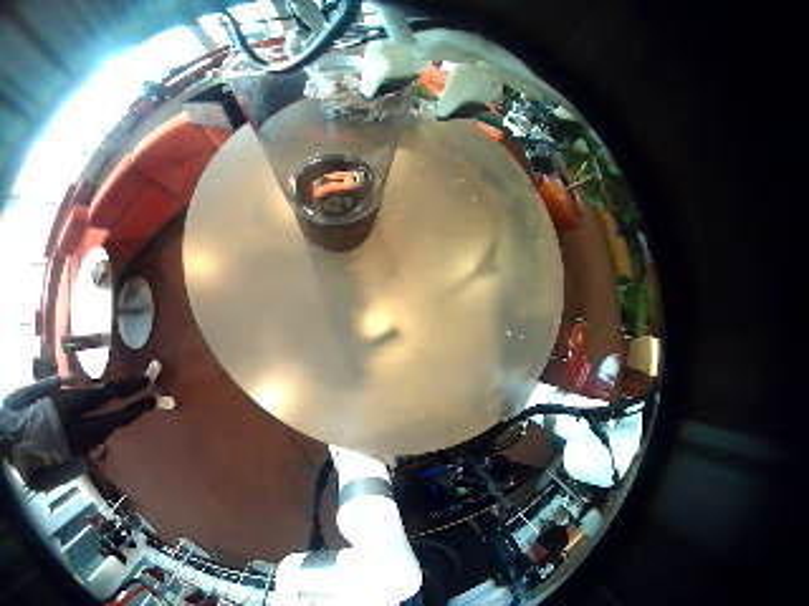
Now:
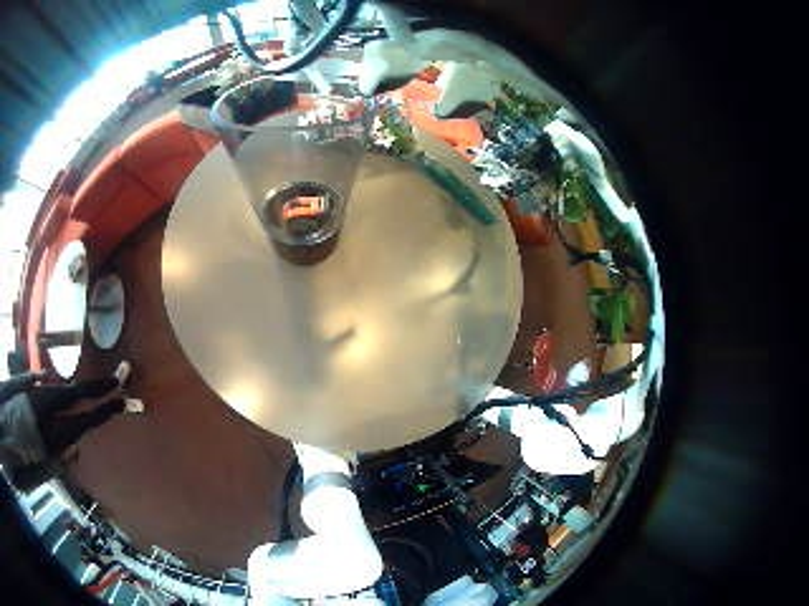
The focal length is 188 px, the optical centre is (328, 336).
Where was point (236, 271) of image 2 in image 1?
[264, 264]
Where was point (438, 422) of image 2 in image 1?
[482, 423]
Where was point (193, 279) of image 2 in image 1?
[219, 274]
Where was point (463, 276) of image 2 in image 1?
[503, 261]
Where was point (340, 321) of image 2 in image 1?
[379, 315]
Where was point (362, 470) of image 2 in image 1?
[401, 473]
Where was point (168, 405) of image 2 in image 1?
[199, 402]
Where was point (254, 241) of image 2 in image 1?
[281, 228]
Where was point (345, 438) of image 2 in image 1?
[384, 440]
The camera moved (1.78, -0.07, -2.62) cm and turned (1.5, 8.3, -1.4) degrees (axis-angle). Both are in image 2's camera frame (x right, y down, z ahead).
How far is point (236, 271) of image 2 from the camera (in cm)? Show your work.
Match in image 1: (264, 264)
Lens distortion: too large to triangulate
Estimated depth: about 30.9 cm
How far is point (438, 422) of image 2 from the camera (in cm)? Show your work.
Match in image 1: (482, 423)
Lens distortion: too large to triangulate
Estimated depth: about 35.0 cm
